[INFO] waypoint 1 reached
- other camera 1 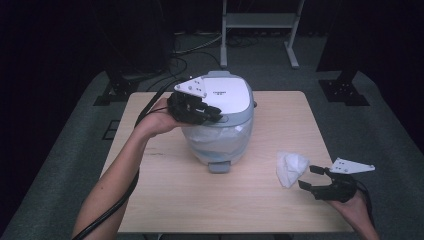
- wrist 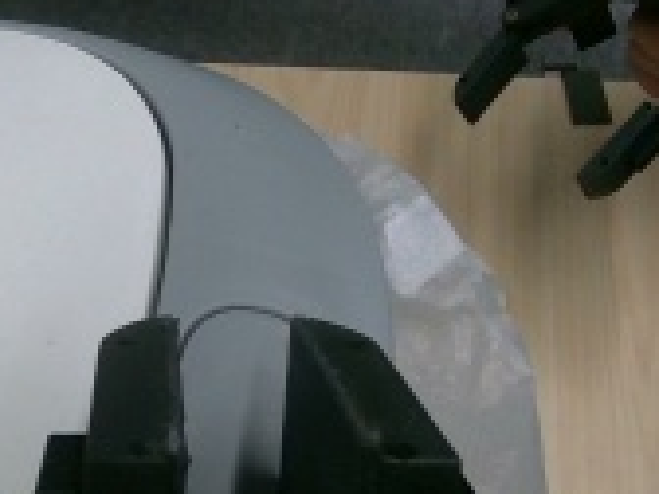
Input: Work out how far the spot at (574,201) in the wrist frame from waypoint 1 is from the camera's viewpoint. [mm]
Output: 494 mm
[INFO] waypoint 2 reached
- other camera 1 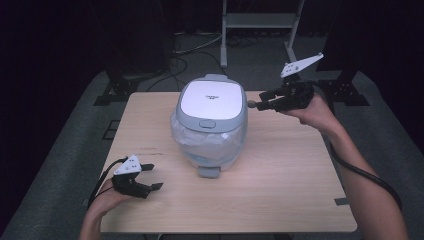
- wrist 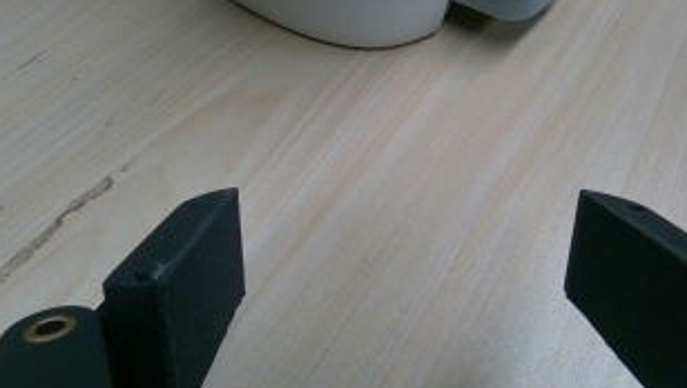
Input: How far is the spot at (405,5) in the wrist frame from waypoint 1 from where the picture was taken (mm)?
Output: 1515 mm
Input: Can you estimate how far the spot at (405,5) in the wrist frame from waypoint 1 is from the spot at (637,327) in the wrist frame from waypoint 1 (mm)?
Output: 1160 mm
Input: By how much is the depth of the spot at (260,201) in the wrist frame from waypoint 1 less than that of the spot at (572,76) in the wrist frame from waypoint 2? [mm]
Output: 51 mm
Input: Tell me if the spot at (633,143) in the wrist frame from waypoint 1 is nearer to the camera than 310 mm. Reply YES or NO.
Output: NO
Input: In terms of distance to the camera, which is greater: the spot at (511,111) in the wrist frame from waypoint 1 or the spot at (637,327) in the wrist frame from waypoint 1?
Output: the spot at (511,111) in the wrist frame from waypoint 1
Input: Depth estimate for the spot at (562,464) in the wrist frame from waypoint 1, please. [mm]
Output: 391 mm
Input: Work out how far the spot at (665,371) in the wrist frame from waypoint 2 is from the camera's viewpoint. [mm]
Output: 72 mm
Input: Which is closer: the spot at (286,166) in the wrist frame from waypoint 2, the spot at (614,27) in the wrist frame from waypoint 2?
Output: the spot at (286,166) in the wrist frame from waypoint 2
